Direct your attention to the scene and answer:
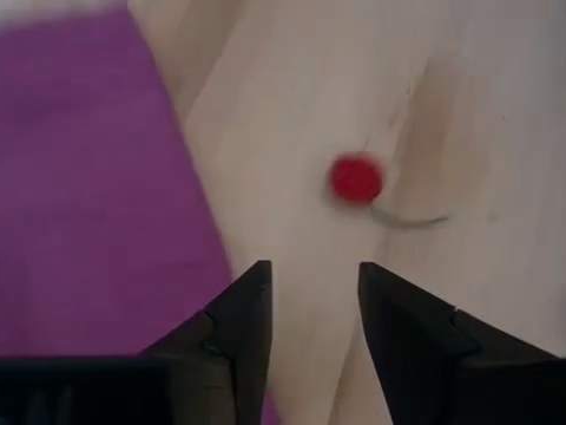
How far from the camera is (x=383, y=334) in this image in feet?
0.285

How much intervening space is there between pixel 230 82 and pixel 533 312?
0.202 metres

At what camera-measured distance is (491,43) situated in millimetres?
247

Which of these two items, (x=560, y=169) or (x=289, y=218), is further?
(x=560, y=169)

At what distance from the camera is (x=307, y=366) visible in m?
0.173

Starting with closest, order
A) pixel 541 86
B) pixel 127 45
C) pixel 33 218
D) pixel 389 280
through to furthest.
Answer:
pixel 389 280 → pixel 33 218 → pixel 127 45 → pixel 541 86

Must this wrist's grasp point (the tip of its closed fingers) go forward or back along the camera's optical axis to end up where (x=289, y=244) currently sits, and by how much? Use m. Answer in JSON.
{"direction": "forward", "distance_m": 0.082}

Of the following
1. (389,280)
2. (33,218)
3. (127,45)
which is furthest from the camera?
(127,45)

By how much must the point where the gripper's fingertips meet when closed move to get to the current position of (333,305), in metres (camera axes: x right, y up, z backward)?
(0.014, -0.024, -0.074)

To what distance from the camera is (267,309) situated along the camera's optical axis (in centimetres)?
8.8

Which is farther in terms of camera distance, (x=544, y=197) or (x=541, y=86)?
(x=541, y=86)

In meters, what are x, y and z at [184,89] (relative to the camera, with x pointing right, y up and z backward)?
(-0.055, 0.069, -0.214)

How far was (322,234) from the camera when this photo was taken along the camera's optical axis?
19.4 centimetres

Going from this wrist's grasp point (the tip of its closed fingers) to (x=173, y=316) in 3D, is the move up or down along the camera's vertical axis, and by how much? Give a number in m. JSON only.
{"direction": "down", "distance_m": 0.026}

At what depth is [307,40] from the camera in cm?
23.3

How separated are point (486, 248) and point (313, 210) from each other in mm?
94

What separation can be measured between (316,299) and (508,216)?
0.383ft

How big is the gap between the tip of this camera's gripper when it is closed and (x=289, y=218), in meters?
0.088

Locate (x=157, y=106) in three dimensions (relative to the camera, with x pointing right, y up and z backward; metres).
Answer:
(-0.067, 0.056, -0.202)

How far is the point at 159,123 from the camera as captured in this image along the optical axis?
0.198m

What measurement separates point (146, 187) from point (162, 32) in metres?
0.102

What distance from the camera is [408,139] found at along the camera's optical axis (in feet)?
0.712

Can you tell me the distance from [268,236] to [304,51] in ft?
0.386

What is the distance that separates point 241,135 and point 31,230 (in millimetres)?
111

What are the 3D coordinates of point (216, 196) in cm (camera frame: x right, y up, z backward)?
(-3.4, 0.8, -19.5)

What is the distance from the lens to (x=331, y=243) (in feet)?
0.633

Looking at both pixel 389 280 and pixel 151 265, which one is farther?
pixel 151 265
